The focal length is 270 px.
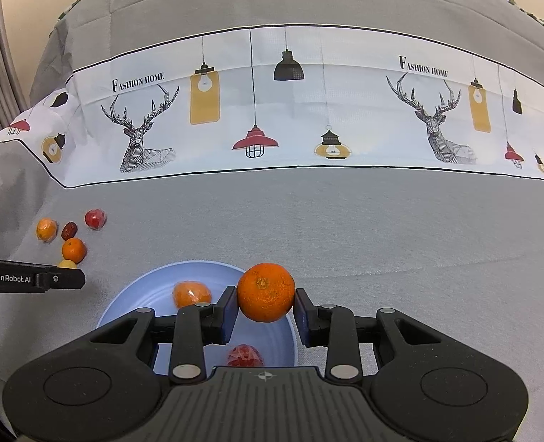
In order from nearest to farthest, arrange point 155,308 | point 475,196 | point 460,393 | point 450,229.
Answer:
point 460,393
point 155,308
point 450,229
point 475,196

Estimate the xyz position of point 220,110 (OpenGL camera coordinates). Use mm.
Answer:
(-99, 216, -485)

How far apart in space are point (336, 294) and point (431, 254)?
0.456 feet

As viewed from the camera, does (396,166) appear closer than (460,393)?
No

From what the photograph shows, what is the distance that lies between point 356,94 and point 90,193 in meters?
0.550

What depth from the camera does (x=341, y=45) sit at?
438 mm

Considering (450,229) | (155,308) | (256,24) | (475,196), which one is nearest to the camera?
(155,308)

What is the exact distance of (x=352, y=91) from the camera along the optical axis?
0.464 m

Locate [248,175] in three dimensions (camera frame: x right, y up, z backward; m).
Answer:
(-0.038, 0.072, -0.423)

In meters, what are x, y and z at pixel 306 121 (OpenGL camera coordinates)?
(0.064, 0.186, -0.477)

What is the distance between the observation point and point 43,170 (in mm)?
392

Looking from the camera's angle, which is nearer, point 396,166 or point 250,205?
point 250,205

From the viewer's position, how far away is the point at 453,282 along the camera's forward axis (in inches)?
10.20

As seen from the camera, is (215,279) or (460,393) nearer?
(460,393)

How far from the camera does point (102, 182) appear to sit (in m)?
0.450

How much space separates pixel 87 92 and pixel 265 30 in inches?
16.80

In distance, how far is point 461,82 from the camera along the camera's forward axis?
43.8 centimetres

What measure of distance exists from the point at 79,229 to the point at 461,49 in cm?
87.0

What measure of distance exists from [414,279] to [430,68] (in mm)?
470

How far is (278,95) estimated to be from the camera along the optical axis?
47.3 centimetres

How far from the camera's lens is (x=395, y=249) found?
0.994ft

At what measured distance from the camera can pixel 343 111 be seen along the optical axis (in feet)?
1.547

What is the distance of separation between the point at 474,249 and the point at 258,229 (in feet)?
0.986
